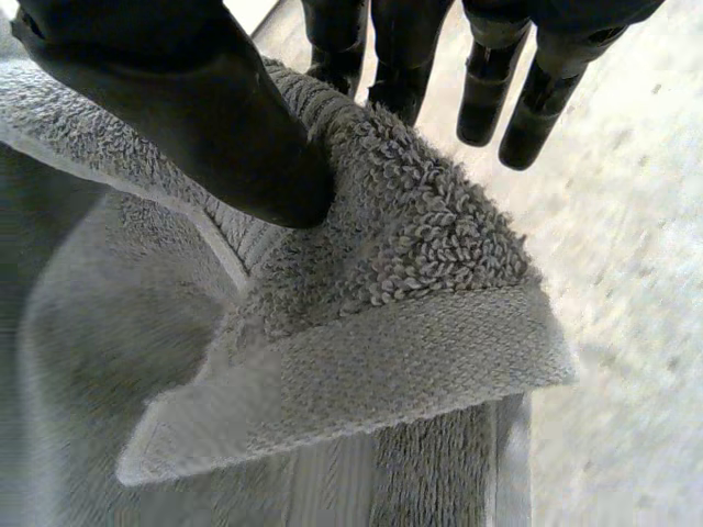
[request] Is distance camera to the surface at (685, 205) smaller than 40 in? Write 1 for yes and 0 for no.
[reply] 1
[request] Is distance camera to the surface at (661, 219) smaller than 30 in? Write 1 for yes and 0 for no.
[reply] 1
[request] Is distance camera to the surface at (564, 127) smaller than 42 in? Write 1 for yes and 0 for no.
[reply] 1
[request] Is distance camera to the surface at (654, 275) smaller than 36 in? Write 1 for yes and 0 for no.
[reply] 1
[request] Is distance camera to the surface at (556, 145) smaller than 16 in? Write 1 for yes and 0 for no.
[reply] 0
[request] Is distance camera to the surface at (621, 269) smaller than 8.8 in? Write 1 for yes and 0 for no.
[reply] 0
